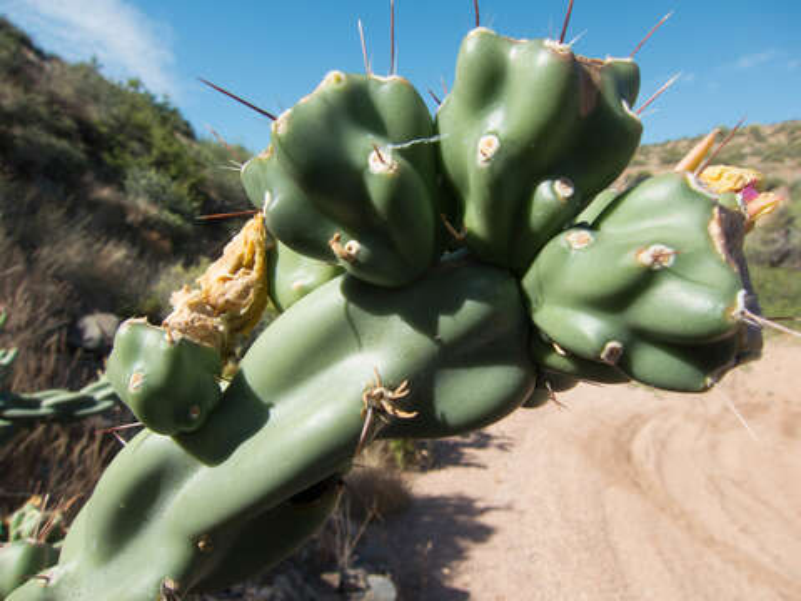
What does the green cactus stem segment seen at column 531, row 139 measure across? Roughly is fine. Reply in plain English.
The breadth of the green cactus stem segment seen at column 531, row 139 is about 3 cm.
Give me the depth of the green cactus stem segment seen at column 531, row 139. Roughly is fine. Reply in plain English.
From where the picture was taken, the green cactus stem segment seen at column 531, row 139 is about 10 cm away.
